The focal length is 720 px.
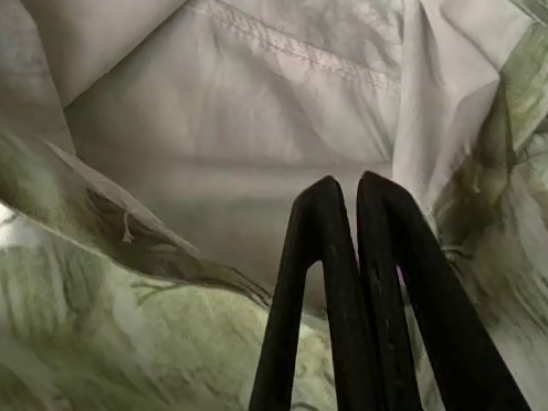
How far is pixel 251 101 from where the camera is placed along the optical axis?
270mm

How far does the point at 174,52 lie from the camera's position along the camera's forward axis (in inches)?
10.27

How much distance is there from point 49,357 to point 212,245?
6.8 cm

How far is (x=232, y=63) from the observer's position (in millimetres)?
271

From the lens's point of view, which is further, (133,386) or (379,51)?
(379,51)

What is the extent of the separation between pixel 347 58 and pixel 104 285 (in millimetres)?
141

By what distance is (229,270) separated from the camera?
0.745ft

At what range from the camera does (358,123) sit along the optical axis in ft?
0.913

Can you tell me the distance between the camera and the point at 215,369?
0.714 feet

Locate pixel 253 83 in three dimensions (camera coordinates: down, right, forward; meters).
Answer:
(-0.046, -0.008, 0.273)

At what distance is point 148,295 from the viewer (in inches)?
8.50

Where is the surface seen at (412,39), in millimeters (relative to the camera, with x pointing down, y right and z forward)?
(-67, 56, 291)

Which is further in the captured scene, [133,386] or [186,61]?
[186,61]

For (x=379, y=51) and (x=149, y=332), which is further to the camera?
(x=379, y=51)

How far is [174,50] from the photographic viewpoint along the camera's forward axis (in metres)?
0.261

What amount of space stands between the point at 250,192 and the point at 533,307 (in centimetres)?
11.3

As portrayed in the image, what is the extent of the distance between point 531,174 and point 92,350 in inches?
7.21

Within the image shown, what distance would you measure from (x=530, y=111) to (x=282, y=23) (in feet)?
0.342

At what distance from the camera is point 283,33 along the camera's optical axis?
0.936 feet

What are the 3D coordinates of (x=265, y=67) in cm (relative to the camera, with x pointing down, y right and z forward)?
(-5.3, -0.4, 27.7)

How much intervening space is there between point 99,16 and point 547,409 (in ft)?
0.677
